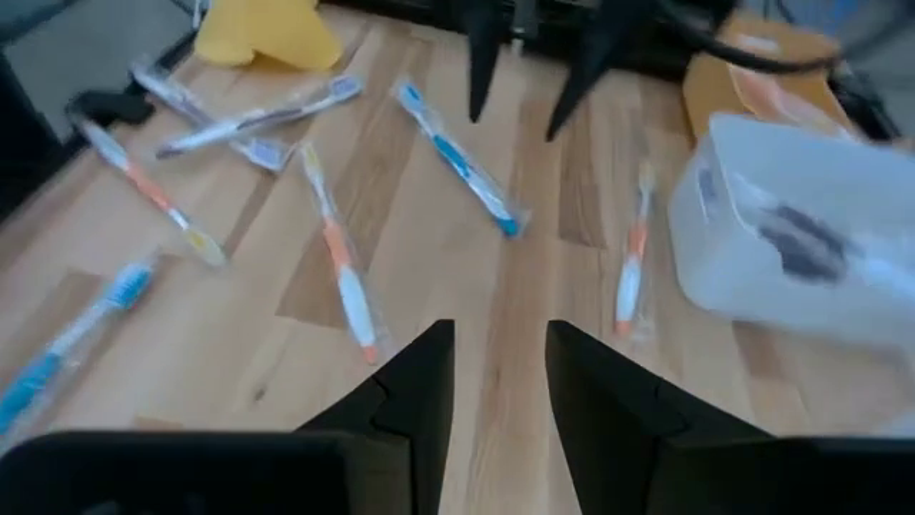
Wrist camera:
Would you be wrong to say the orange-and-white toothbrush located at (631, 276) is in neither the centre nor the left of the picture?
No.
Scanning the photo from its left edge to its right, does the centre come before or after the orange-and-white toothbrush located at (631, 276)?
Before.
